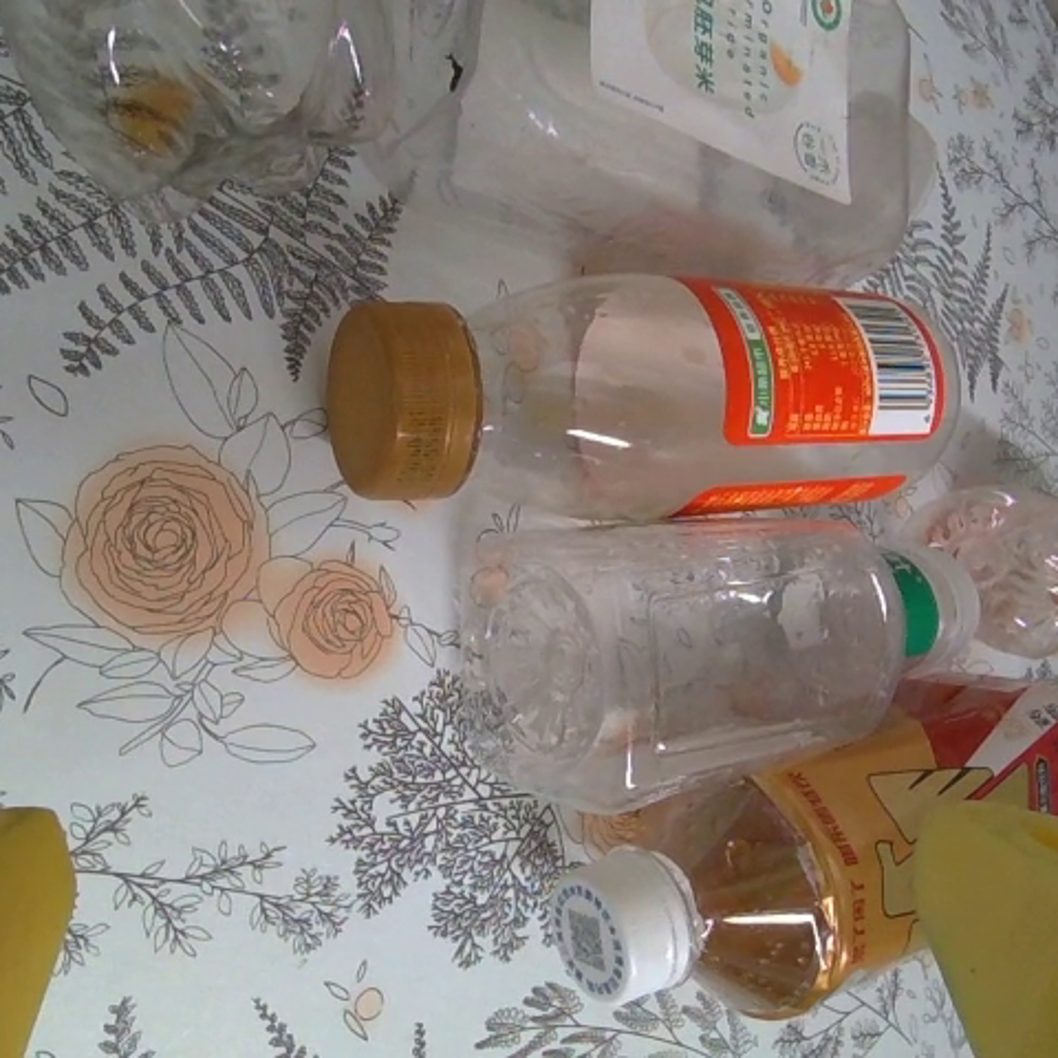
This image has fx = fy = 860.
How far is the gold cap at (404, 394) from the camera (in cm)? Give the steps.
Physical size: about 3.8 cm
Edge pixels: (404, 303), (404, 499)
Size in pixels = 499 - 303 = 196 px
Distance = focal length * physical size / size in pixels = 860 * 3.8 / 196 = 16.7 cm
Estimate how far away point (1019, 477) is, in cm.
37.0
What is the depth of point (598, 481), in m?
0.19
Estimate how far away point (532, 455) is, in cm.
18.5
